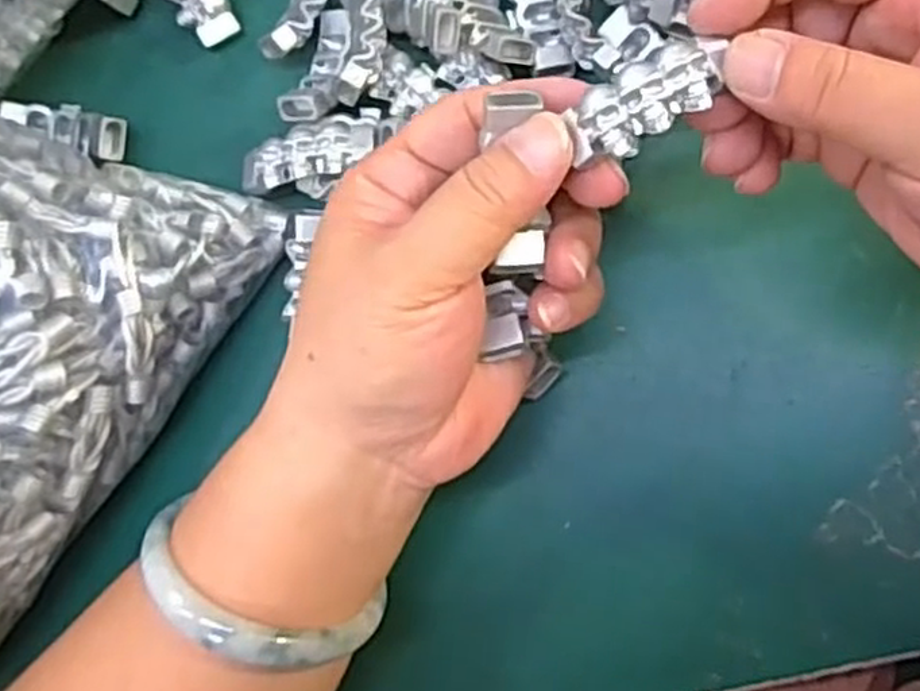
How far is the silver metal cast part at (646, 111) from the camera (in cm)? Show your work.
Endpoints: (573, 140), (727, 46)
Physical size ≈ 4.5 cm
Size in pixels = √((727 - 573)² + (140 - 46)²) = 180 px
Focal length ≈ 920 px
Depth = focal length × physical size / size in pixels = 920 × 4.5 / 180 = 23.0 cm
